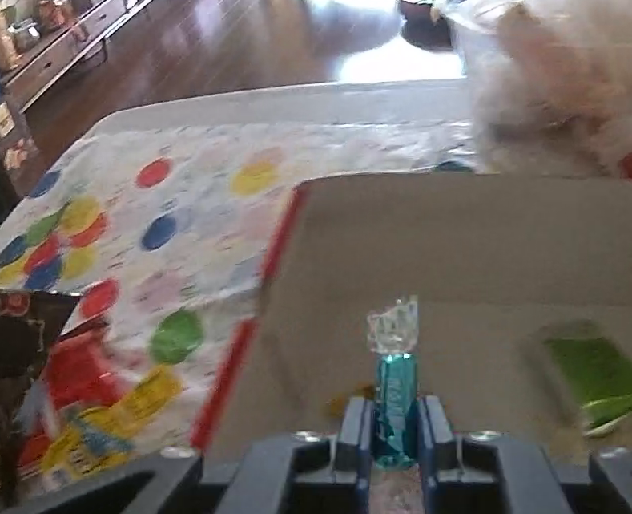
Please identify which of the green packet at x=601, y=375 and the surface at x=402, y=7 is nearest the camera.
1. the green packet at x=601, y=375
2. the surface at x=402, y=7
1
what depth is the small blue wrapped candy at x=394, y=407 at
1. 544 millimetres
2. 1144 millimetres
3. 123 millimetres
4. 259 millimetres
3
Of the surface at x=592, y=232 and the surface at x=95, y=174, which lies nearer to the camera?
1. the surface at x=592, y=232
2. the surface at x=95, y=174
1
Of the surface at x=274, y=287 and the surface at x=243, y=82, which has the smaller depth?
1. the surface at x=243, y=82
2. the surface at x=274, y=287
2
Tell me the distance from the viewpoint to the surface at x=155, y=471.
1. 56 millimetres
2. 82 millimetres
2
